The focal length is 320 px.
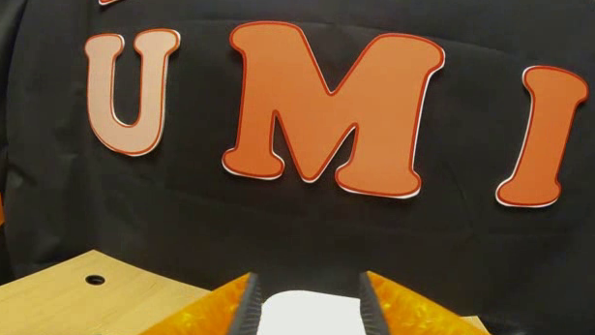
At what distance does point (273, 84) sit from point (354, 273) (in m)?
0.394

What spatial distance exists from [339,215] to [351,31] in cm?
32.9

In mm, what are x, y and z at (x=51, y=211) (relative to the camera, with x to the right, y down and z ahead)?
(-725, 167, 691)

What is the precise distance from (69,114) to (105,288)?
0.489 metres

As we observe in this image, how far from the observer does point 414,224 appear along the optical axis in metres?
0.471

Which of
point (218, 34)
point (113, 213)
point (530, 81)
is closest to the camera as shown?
point (530, 81)

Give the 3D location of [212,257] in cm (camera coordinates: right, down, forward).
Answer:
(-17.0, 20.5, 58.0)

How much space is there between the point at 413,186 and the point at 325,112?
18.7 centimetres

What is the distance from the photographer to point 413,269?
49.5 centimetres

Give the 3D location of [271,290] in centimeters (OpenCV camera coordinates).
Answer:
(-5.3, 28.2, 57.5)

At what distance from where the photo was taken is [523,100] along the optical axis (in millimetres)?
380

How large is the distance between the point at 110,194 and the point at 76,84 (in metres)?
0.308

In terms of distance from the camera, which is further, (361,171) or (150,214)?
(150,214)

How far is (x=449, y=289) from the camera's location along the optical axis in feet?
1.614

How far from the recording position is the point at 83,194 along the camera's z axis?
62.3 centimetres

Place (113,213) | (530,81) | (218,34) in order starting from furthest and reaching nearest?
1. (113,213)
2. (218,34)
3. (530,81)

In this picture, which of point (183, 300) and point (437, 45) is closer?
point (437, 45)

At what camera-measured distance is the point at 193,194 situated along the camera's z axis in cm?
55.6

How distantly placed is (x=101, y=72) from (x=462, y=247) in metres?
0.817

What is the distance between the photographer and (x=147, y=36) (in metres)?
0.507

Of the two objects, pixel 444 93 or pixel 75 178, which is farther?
pixel 75 178

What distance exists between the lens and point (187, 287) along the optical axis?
0.642 meters

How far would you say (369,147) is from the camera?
452 millimetres
